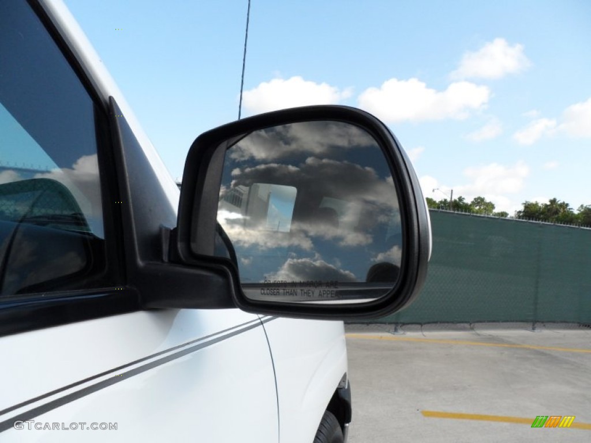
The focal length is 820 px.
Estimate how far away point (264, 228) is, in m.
0.890
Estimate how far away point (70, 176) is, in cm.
78.2
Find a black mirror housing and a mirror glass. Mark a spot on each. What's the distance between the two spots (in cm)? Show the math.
Black mirror housing: at (305, 214), depth ≈ 86.6 cm
Mirror glass: at (310, 213), depth ≈ 86.7 cm
Offset across the image ≈ 0.6 cm
Depth offset = 86.7 − 86.6 = 0.1 cm
Distance = √(offset across the image² + depth offset²) = √(0.6² + 0.1²) = 0.6 cm
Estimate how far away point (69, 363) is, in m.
0.682
